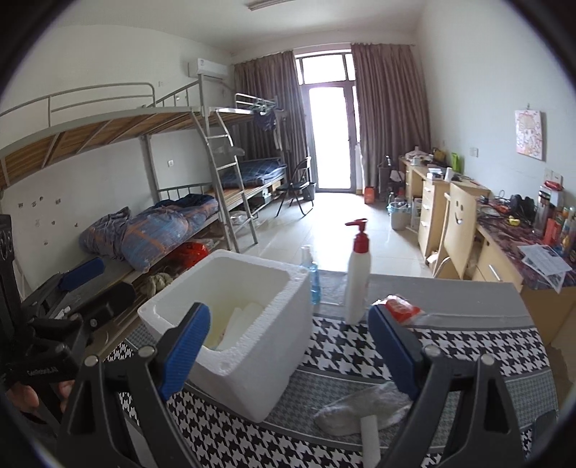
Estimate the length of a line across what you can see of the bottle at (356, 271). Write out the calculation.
Actual size ≈ 3.8 cm
Edges: (347, 271), (370, 271)
Apparent size = 370 - 347 = 23 px
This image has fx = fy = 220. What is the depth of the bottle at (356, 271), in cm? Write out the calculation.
Distance from the camera = focal length · actual size / apparent size = 220 · 3.8 / 23 = 36.3 cm
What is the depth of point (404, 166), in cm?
276.1
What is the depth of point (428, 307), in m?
0.387
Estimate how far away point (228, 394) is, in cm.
18.9
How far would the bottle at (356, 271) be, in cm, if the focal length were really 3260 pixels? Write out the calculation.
Distance from the camera = focal length · actual size / apparent size = 3260 · 3.8 / 23 = 538.6 cm
